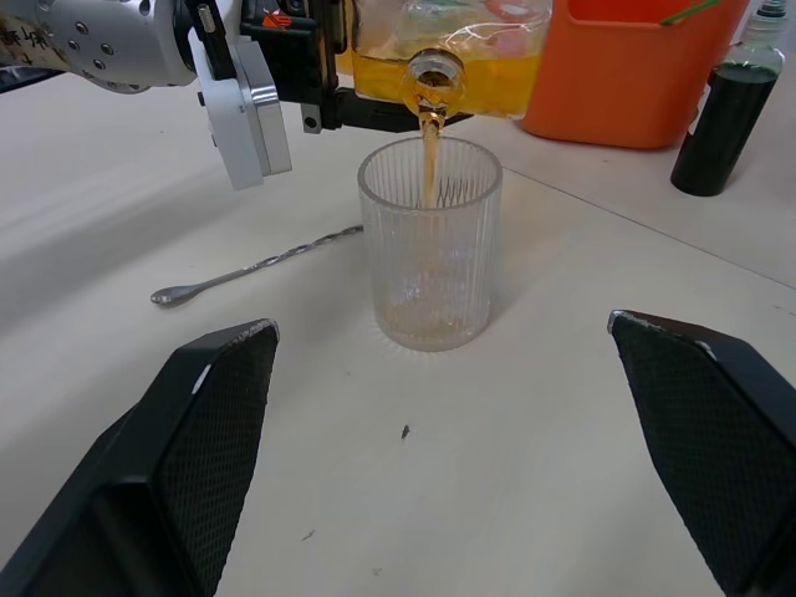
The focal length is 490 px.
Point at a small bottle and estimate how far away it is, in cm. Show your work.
Position in the image: (741, 81)
Endpoints: (708, 83), (761, 109)
Apparent size = √((761 - 708)² + (109 - 83)²) = 59 px
Physical size ≈ 3.8 cm
Distance from the camera = focal length × physical size / apparent size = 490 × 3.8 / 59 = 31.6 cm
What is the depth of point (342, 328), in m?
0.286
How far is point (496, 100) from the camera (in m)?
0.231
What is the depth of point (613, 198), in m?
0.367
